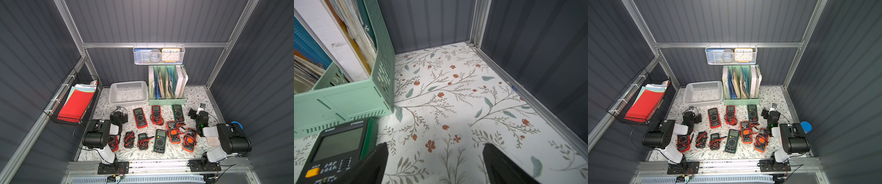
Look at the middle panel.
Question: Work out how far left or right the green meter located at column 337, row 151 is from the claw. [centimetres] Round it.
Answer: 16 left

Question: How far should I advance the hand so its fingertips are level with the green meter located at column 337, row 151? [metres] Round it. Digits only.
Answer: 0.04

